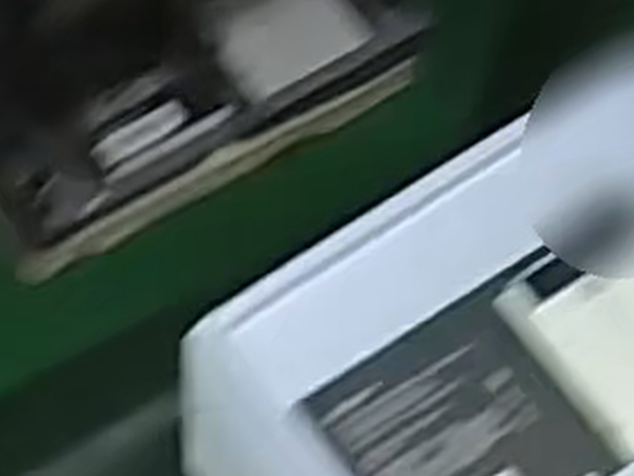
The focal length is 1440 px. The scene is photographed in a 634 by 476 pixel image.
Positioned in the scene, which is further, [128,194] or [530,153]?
[128,194]

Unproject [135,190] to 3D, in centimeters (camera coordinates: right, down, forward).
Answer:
(-9.3, -2.5, 74.3)

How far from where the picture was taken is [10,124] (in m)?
0.764

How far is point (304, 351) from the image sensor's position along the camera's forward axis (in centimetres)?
55.6

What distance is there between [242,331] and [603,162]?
6.78 inches

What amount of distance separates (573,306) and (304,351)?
0.359 ft

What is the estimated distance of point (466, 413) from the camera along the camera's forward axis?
551mm

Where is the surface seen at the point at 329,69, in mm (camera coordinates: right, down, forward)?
(6, -89, 775)

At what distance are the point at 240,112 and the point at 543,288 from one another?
0.242m

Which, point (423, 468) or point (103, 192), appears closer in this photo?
point (423, 468)

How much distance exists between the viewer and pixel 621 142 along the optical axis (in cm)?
62.6

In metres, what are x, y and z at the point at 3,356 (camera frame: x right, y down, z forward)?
(-0.161, 0.061, 0.733)

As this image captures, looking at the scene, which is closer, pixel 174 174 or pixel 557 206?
pixel 557 206

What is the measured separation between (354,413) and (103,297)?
248 millimetres

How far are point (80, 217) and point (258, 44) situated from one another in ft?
0.453

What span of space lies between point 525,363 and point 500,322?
0.064 feet

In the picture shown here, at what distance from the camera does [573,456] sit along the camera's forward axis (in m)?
0.548

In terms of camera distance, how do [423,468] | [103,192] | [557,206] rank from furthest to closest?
1. [103,192]
2. [557,206]
3. [423,468]

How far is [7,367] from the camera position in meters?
0.732

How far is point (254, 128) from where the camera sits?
76.2 centimetres

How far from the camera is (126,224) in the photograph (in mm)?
741

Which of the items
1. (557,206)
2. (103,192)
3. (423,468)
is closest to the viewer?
(423,468)

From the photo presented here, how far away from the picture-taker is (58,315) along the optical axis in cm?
75.2
